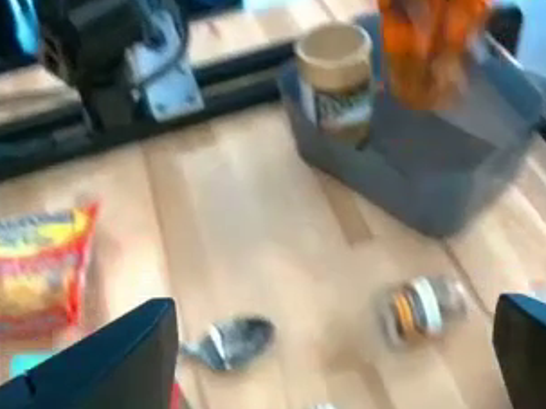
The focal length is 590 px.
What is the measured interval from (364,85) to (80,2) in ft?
0.765

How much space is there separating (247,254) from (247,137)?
14.4cm

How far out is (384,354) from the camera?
40.6cm

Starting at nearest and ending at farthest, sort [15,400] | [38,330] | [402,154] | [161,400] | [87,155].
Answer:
1. [15,400]
2. [161,400]
3. [38,330]
4. [402,154]
5. [87,155]

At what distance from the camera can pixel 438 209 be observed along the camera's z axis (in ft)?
1.441

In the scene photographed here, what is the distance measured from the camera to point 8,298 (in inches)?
17.45

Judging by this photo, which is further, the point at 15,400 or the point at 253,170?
the point at 253,170

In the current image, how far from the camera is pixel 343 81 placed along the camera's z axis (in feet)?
1.499

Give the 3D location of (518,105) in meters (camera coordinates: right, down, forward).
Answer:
(0.203, -0.082, 0.481)

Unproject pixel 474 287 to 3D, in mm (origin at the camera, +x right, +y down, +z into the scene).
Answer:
(151, 62, 432)

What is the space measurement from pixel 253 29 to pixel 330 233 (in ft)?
1.070

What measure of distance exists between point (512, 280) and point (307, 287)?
0.155m

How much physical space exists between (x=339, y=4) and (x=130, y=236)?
0.396 m

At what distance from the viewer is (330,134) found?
1.604ft

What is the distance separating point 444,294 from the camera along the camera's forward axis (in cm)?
39.0

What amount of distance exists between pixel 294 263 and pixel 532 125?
0.210 metres

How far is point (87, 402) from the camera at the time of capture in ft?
0.227

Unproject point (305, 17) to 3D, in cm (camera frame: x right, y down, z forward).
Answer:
(4.0, -22.3, 70.9)

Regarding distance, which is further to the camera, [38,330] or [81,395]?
[38,330]

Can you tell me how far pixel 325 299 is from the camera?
44.3cm

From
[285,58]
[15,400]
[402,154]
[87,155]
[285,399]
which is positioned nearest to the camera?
[15,400]

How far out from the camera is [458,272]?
0.443 metres

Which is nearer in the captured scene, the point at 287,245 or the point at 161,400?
the point at 161,400
